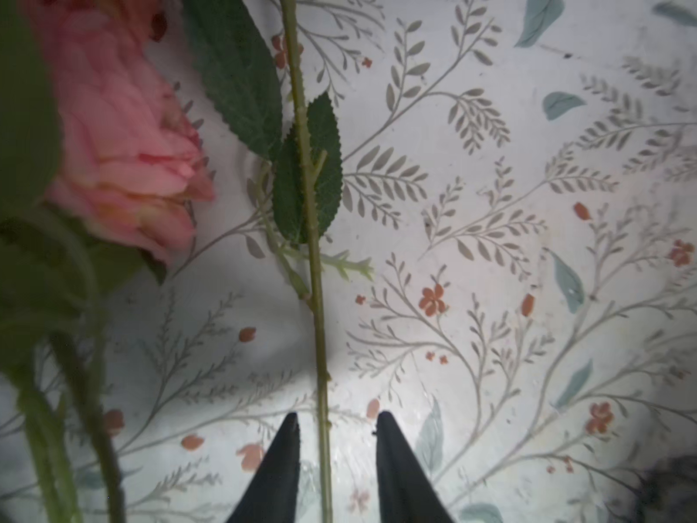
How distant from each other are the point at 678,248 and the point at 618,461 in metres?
0.107

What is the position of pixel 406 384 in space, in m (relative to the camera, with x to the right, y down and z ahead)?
(0.025, 0.051, 0.130)

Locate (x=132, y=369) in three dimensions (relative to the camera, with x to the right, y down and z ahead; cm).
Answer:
(-8.2, 3.8, 10.8)

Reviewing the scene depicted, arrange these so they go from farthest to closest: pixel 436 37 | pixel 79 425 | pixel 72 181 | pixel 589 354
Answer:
pixel 589 354
pixel 436 37
pixel 79 425
pixel 72 181

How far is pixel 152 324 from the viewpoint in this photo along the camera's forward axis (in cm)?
10.9

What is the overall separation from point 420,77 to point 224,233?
0.103 m

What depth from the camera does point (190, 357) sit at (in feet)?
0.367

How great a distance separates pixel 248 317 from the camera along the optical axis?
0.380 feet

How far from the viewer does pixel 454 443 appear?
0.445 ft

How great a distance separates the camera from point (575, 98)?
143 millimetres

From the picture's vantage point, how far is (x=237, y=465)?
116mm

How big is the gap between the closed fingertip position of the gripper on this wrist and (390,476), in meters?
0.027

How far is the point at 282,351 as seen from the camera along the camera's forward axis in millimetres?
119

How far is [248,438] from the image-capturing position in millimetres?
117

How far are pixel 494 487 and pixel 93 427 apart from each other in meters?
0.173

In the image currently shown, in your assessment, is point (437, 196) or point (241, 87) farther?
point (437, 196)

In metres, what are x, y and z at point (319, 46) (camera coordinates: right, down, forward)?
(-0.012, -0.081, 0.118)

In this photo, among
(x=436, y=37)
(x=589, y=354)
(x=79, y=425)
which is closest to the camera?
(x=79, y=425)

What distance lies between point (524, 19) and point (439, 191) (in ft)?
0.275

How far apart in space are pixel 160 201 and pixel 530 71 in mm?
162

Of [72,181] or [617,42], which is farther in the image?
[617,42]

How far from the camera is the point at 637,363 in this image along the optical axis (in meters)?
0.155

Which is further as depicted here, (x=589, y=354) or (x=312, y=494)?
(x=589, y=354)

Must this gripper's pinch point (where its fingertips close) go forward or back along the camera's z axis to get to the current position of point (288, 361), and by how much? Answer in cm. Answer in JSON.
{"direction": "forward", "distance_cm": 2.6}

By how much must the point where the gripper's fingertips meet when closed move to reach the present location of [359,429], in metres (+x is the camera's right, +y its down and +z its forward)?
(0.009, 0.017, 0.032)

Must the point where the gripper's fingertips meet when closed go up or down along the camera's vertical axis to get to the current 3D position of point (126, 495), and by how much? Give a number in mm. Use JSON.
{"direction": "down", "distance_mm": 33}

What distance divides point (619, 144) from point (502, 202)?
6.9 centimetres
